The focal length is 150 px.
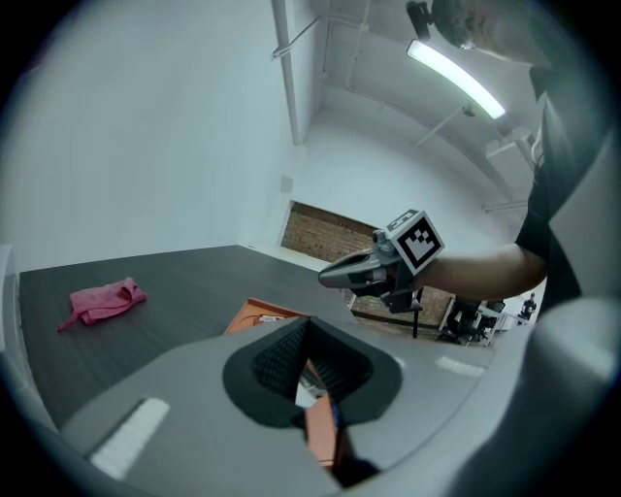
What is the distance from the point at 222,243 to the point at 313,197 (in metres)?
1.266

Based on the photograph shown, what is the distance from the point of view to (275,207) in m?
1.727

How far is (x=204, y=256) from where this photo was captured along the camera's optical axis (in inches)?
23.73

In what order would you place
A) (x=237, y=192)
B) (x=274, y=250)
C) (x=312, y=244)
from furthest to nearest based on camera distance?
(x=312, y=244), (x=274, y=250), (x=237, y=192)

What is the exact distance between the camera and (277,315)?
0.253 m

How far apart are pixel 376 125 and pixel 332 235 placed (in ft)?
6.037

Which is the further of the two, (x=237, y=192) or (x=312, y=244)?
(x=312, y=244)

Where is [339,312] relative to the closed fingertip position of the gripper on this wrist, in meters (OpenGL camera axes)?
(0.115, -0.186, -0.394)

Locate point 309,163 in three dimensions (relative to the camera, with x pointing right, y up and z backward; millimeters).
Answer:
(47, 1093, -1762)

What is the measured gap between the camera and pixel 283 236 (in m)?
1.960

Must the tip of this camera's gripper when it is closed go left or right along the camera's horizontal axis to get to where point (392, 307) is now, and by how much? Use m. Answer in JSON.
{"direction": "right", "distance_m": 0.142}

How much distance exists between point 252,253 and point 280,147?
105.1 cm

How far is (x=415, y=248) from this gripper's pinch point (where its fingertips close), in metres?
0.157

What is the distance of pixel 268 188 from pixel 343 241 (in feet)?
3.842

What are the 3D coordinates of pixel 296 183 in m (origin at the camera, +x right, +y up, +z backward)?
(-0.116, 0.809, -1.785)

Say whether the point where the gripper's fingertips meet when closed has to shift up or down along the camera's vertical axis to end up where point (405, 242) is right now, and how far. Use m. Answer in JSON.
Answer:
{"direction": "up", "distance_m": 0.060}

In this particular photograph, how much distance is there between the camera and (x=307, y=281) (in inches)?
30.59

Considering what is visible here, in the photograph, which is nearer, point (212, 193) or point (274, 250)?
point (212, 193)

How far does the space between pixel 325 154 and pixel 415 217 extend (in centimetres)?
198.9

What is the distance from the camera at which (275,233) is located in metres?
1.763

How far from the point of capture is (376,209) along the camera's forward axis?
5.884 feet

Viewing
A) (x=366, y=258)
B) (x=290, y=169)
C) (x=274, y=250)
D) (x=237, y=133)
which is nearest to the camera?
(x=366, y=258)

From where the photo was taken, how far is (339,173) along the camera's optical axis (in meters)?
1.766

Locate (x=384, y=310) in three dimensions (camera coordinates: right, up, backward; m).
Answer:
(1.238, -0.987, -2.023)

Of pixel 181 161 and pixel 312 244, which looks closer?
pixel 181 161

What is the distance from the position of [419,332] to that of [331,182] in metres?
2.732

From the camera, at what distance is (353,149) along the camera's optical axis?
173.7 cm
